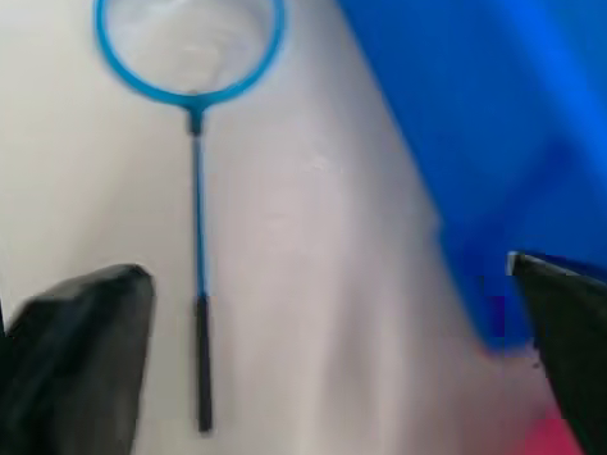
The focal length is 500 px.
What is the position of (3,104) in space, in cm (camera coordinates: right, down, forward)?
(-9.7, -3.9, 15.9)

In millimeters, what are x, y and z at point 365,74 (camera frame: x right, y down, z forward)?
(23, -57, 189)

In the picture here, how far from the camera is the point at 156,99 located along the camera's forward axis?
0.552 feet

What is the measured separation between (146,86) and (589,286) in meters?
0.144

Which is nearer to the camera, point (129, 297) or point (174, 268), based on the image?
point (129, 297)

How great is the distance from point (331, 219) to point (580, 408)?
9.9 centimetres

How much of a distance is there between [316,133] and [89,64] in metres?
0.081

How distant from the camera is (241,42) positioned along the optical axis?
7.16 inches

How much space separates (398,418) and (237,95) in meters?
0.114

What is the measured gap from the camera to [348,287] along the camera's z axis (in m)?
0.155

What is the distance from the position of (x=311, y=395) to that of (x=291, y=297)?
29 millimetres

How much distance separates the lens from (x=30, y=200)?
0.149 m

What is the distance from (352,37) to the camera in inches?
7.56

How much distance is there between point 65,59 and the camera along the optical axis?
16.9 cm

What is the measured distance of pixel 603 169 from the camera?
3.78 inches

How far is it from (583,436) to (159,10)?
179mm

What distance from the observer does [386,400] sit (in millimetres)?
144

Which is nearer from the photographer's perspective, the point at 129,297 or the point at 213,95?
the point at 129,297

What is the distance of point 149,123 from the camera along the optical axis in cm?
16.5

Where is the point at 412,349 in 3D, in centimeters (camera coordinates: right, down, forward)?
(3.3, 3.7, 15.0)
